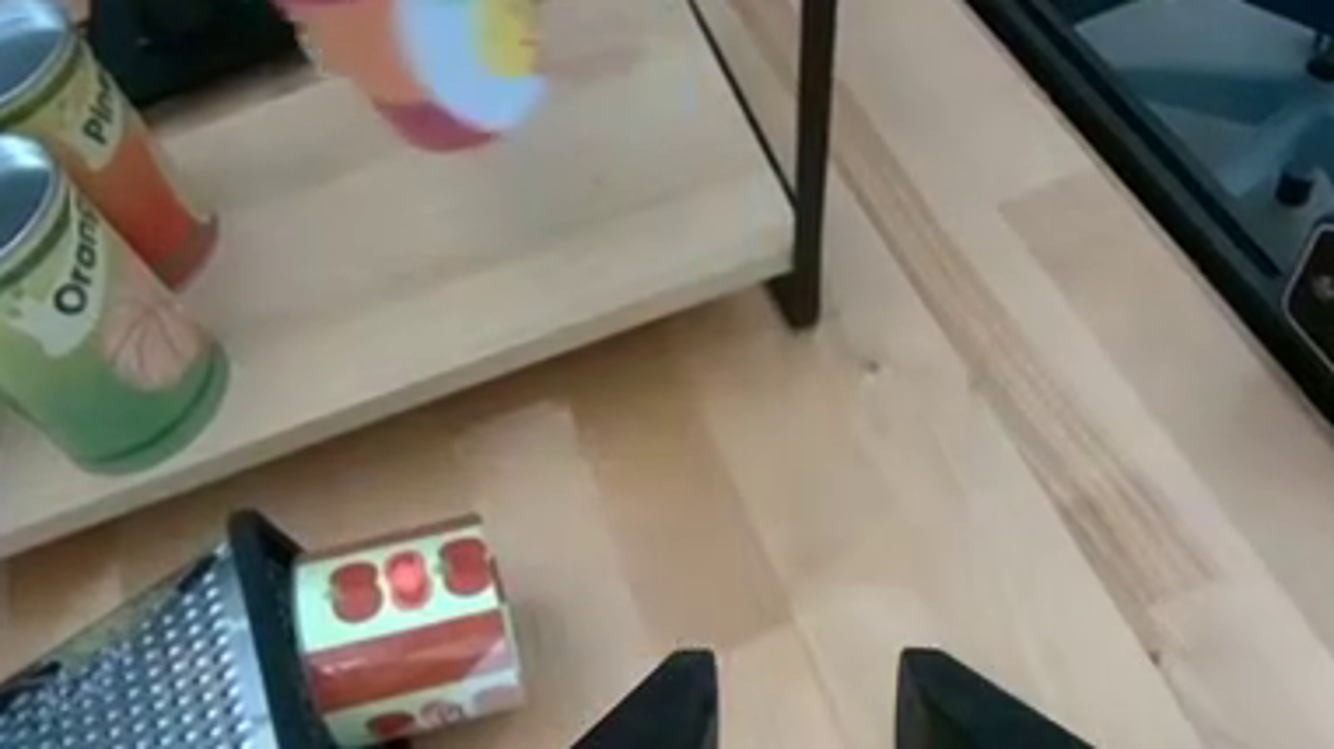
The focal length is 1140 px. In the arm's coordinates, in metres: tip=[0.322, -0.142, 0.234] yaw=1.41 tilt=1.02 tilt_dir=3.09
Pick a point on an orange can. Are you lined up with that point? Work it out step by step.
Orange can: at (5, 75)
Where the gripper would land if lowered vertically: below the picture
Error right in the picture ≈ -0.272 m
Error up in the picture ≈ 0.306 m
Picture right, in the arm's axes = (cos(yaw), sin(yaw)) = (cos(1.41), sin(1.41)) = (0.160, 0.987)
Picture up, in the arm's axes = (-sin(yaw), cos(yaw)) = (-0.987, 0.160)
Move = error right × picture right + error up × picture up = -0.272 × (0.160, 0.987) + 0.306 × (-0.987, 0.160) = (-0.346, -0.220) m
Goal = tip + move = (0.322, -0.142) + (-0.346, -0.220) = (-0.024, -0.362) m
Length of the move = √((-0.346)² + (-0.220)²) = 0.410 m
Lined up (within 0.02 m)? 0.410 ≥ 0.02, so no
